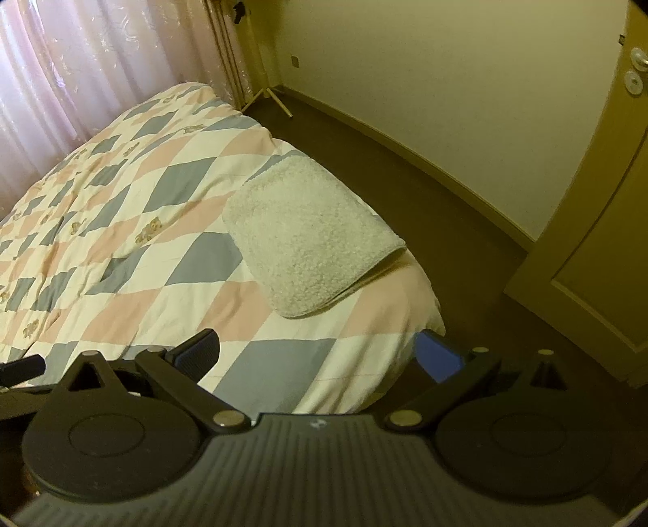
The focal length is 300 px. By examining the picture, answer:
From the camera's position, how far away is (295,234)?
0.51m

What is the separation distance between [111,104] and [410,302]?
6.844 feet

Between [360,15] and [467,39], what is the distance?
0.61 metres

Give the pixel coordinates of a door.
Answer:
(599,226)

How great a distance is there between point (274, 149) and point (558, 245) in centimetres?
91.4

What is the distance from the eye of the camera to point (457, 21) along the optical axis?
800 mm

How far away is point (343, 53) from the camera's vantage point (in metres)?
1.44

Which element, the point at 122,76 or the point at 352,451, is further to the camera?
the point at 122,76

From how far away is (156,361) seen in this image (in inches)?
3.13

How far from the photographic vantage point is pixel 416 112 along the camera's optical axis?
1.31 m

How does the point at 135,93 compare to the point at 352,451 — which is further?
the point at 135,93

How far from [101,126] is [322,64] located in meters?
1.52

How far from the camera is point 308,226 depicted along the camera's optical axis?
50.5 centimetres

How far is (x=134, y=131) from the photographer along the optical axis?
3.350ft

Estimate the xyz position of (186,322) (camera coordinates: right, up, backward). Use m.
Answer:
(-0.240, -0.116, -0.510)

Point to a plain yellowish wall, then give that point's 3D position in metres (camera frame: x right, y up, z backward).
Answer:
[445, 81], at (0.546, 0.754, -1.053)

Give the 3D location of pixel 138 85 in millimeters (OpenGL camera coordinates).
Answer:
(-1172, 1132, -1490)

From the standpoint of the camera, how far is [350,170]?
1567 mm

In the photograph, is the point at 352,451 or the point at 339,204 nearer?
the point at 352,451
